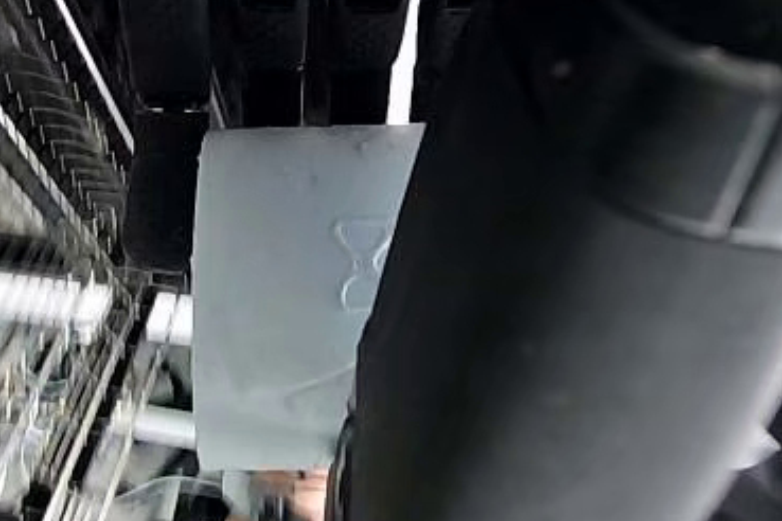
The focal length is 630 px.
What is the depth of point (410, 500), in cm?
6.4
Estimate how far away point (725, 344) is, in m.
0.047
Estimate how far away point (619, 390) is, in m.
0.049
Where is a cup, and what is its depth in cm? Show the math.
Pixel: (287, 291)
Edges: (288, 466), (311, 128)
Size in pixels = √((311 - 288)² + (466 - 128)²) = 339 px
True size ≈ 5.7 cm
Depth = focal length · true size / size in pixels = 630 · 5.7 / 339 = 10.6 cm
